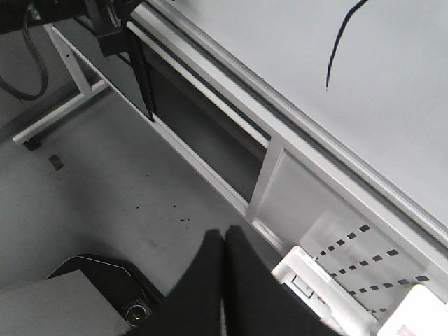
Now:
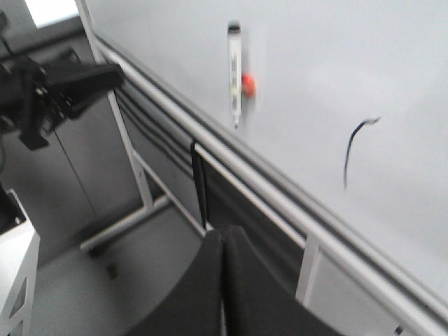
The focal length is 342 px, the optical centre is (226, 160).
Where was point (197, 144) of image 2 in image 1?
[128, 20]
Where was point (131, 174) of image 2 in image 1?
[55, 53]
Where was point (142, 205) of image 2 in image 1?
[77, 90]
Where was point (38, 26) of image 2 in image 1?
out of view
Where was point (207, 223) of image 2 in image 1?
[154, 115]
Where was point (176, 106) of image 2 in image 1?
out of view
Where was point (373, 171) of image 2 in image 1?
[370, 67]
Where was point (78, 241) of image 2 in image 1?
[10, 134]
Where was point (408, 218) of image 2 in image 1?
[404, 127]
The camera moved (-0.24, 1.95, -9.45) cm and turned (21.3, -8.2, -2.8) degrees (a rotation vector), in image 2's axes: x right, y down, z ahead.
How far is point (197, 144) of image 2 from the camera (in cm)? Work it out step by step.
Match in image 1: (128, 20)
Lens distortion: small
With the camera's turn undone = (128, 20) rotated by (-21.3, 8.2, 2.8) degrees = (188, 153)
Shift in x = 188 - 197 = -9 px, too small to triangulate
Depth by eye: about 66.8 cm
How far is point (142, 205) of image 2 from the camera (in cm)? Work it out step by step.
Match in image 1: (77, 90)
Lens distortion: small
With the camera's turn undone = (77, 90) rotated by (-21.3, 8.2, 2.8) degrees = (134, 213)
Shift in x = 134 - 142 = -8 px, too small to triangulate
Depth by eye: about 137.0 cm
